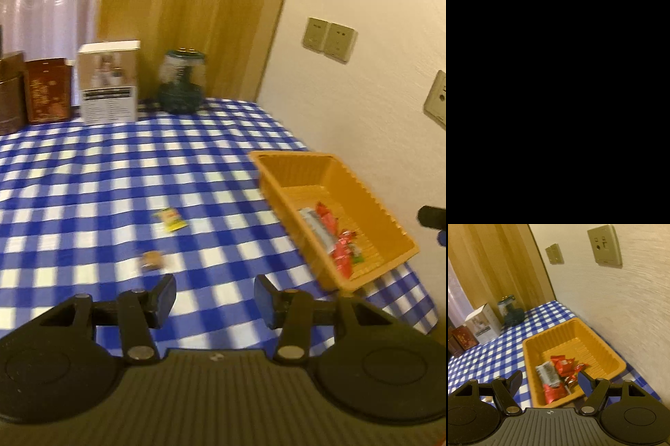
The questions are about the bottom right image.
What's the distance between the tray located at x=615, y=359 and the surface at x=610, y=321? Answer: 121 mm.
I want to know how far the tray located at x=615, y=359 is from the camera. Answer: 265 mm.
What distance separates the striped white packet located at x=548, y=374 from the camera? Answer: 307 mm.
